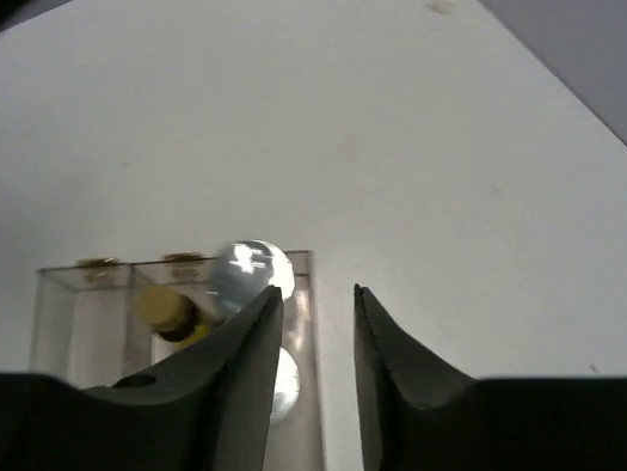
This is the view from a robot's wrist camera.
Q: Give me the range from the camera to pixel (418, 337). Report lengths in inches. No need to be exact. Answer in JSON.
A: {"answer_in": 18}
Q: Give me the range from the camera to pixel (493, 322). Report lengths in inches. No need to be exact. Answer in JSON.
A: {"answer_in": 18}
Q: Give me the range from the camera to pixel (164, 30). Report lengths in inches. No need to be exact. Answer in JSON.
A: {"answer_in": 23}
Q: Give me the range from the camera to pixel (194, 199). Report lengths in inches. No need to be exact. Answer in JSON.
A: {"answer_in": 20}
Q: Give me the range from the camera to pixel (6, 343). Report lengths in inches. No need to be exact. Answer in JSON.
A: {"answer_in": 18}
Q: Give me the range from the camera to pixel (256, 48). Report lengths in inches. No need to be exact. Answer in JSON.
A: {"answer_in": 23}
